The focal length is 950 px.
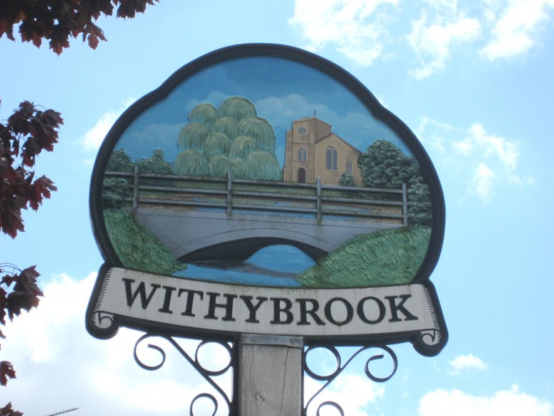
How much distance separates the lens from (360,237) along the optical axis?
9203mm

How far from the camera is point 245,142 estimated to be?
9.38 m

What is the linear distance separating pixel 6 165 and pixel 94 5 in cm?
138

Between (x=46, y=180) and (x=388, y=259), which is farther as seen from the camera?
(x=388, y=259)

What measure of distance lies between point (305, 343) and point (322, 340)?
0.16 m

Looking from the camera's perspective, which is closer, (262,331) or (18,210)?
(18,210)

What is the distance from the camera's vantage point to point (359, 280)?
895 cm

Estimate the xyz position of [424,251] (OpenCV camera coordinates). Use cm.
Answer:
(143, 42, 917)

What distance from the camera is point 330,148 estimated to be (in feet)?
31.2

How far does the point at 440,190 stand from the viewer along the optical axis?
946cm

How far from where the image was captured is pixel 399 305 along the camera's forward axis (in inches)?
344

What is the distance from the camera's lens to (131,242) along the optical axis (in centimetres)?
880

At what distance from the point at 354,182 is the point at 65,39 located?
3555 mm

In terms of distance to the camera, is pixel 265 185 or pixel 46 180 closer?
pixel 46 180

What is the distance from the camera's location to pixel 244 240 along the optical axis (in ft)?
29.6

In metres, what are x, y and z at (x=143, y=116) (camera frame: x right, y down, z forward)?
(-1.33, -0.90, 9.39)

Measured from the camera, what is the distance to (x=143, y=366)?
8.10m

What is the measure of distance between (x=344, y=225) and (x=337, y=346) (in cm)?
127

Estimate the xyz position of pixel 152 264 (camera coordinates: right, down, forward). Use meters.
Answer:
(-1.15, 0.52, 8.74)

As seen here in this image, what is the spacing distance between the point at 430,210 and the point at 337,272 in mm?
1203

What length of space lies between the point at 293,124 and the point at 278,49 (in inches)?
36.5
